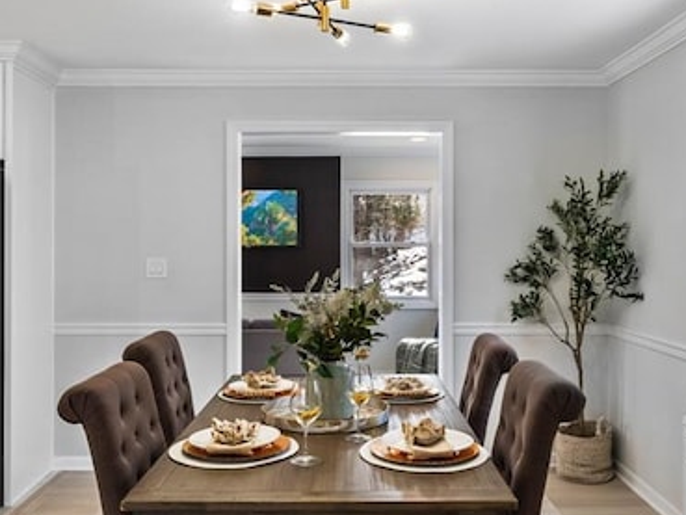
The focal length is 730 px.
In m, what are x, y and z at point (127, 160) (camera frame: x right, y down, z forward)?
(-1.29, -0.58, 4.41)

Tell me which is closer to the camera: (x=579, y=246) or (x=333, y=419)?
(x=333, y=419)

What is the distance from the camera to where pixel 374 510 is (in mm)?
1727

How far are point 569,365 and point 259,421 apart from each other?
8.22 feet

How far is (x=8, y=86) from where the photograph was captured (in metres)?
3.81

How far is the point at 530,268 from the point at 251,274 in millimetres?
3967

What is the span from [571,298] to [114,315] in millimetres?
2705

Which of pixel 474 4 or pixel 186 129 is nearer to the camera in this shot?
pixel 474 4

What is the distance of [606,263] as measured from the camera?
13.2ft

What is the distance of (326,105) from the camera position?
4421 mm

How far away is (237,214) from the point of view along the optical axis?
14.5ft

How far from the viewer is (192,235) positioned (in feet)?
14.5

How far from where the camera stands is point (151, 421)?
2347mm

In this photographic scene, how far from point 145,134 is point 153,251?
2.31 feet

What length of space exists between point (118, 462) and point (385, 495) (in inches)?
27.4

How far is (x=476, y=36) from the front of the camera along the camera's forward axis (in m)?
3.63

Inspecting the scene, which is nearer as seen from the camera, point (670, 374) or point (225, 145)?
point (670, 374)

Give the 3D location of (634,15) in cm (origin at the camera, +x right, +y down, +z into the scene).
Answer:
(133, -110, 333)

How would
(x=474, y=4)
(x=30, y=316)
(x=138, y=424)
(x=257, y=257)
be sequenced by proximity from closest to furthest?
(x=138, y=424) < (x=474, y=4) < (x=30, y=316) < (x=257, y=257)

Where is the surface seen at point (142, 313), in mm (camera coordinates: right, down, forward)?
(-1204, 335, 4432)

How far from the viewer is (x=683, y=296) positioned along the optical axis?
11.3 feet

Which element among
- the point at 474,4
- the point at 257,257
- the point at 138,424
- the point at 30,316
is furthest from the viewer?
the point at 257,257

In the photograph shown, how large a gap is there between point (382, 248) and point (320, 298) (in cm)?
544
